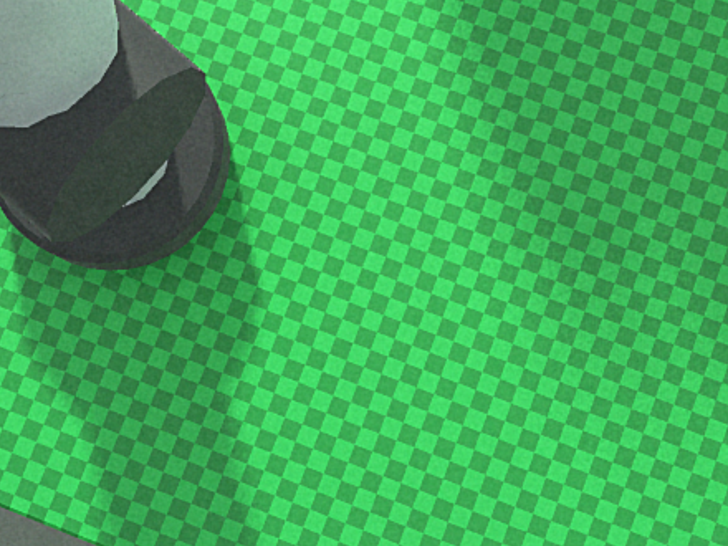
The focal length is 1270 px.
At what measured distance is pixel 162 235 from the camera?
61.6 cm

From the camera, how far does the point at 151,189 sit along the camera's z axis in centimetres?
61.8

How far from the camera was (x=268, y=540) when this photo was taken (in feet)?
2.069

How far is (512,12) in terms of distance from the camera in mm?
663

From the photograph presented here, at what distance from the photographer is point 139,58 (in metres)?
0.475

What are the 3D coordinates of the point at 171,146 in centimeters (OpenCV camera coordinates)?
(-8.3, -5.4, 54.2)

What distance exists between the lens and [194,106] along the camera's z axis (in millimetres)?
529

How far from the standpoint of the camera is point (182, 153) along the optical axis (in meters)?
0.620

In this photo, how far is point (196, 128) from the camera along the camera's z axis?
24.49 inches

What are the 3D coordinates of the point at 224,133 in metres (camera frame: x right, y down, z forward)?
(-0.070, -0.070, 0.631)

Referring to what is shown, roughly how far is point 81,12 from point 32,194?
0.093m

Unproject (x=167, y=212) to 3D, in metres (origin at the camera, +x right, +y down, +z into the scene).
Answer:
(-0.096, -0.030, 0.617)

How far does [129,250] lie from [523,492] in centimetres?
22.8

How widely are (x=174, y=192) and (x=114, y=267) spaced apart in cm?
5.1

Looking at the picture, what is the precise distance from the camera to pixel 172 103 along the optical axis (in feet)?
1.650
